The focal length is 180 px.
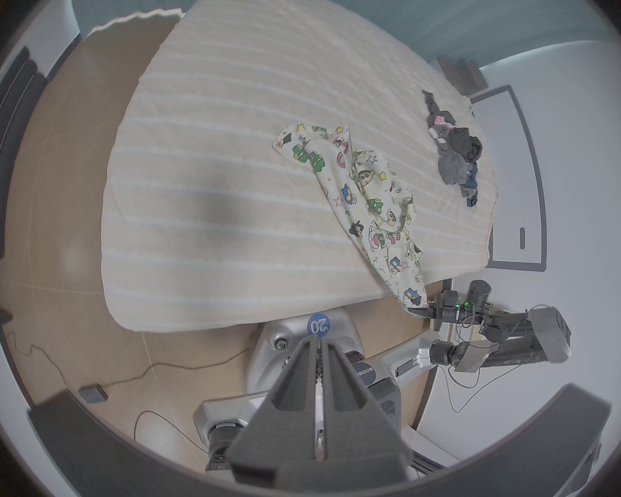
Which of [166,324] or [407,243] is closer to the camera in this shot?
[166,324]

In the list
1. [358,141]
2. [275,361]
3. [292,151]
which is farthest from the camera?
[275,361]

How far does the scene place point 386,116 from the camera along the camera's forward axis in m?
0.545

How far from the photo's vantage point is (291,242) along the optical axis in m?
0.421

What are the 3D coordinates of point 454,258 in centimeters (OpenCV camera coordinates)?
(71.7, 5.1, 75.0)

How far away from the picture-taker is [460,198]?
2.548 ft

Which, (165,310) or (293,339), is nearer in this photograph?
(165,310)

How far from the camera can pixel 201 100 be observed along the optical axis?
12.59 inches

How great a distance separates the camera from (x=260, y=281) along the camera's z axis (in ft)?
1.290

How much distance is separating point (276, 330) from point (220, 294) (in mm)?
312

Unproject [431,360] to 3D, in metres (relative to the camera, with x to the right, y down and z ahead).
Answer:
(0.403, 0.377, 0.473)

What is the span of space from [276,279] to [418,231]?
21.34 inches

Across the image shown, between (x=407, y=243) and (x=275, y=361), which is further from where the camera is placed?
(x=275, y=361)

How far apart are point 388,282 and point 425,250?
301mm

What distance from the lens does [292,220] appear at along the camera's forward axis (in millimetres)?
421

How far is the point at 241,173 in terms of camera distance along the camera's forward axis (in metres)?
0.372

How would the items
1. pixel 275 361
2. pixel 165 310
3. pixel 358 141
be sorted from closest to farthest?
pixel 165 310 → pixel 358 141 → pixel 275 361

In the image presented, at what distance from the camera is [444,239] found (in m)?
0.699

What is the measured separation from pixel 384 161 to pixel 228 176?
378 millimetres

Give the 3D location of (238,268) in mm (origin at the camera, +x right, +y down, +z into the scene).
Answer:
(-154, 43, 374)

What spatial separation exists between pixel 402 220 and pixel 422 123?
0.550 meters

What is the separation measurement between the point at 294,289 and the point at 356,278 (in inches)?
7.22

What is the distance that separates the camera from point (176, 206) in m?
0.320
